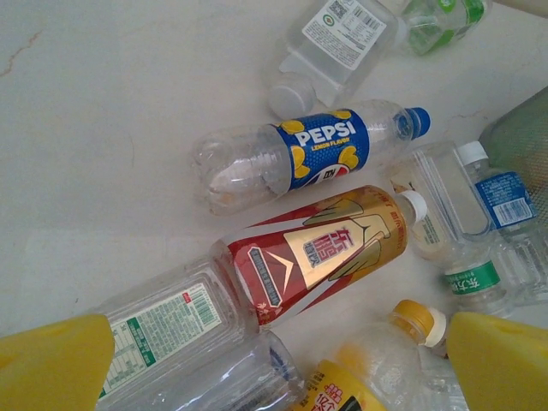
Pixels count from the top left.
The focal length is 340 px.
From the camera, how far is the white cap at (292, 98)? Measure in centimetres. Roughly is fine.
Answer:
29 cm
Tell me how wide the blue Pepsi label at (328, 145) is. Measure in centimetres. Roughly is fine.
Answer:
5 cm
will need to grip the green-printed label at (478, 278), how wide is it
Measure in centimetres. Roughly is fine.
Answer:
2 cm
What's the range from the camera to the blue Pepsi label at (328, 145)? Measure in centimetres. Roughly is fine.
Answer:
26 cm
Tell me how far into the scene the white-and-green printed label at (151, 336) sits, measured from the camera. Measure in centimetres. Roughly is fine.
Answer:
18 cm
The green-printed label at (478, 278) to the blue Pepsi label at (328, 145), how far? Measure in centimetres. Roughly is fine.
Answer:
17 cm
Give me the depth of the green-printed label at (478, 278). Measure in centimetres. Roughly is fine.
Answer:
29 cm
